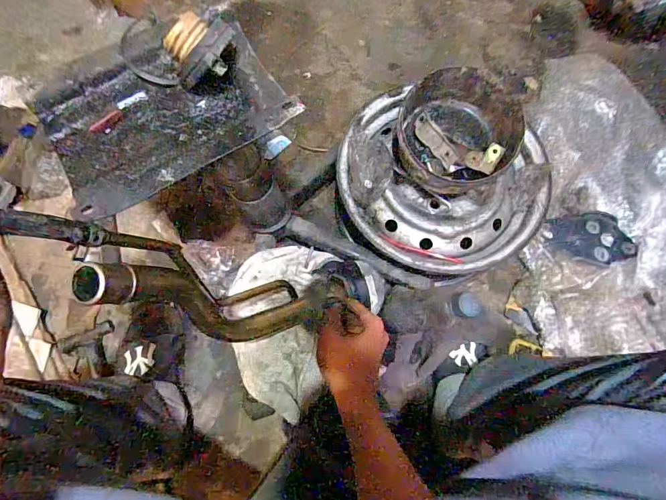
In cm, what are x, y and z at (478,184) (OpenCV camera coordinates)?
(24.4, -10.9, 65.6)

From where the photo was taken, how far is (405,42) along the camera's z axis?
35.94 inches

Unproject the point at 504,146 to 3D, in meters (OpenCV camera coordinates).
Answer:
(0.279, -0.168, 0.637)

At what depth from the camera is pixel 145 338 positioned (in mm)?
667

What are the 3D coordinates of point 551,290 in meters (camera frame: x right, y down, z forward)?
(0.407, 0.076, 0.731)

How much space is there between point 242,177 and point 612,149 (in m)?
0.765

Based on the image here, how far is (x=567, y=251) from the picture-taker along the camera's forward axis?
0.742 m

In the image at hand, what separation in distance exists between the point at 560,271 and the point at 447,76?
0.413 m

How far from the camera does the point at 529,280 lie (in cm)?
74.0

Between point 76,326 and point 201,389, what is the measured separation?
26.0 cm

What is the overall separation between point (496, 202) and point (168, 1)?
31.88 inches

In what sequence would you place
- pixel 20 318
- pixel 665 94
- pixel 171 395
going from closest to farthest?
pixel 171 395 → pixel 20 318 → pixel 665 94

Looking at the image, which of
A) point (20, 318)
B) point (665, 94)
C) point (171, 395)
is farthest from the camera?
point (665, 94)

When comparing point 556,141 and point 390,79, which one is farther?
point 390,79

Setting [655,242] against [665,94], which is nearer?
[655,242]

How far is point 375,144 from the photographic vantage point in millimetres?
667

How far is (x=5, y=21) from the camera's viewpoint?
90.2 centimetres

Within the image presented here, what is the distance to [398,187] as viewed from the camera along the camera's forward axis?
66.4 cm

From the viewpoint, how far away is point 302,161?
0.830m

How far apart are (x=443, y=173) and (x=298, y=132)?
343 millimetres

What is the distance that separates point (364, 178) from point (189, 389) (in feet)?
1.592

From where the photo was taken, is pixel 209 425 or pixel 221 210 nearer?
pixel 209 425

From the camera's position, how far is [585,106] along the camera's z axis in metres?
0.854
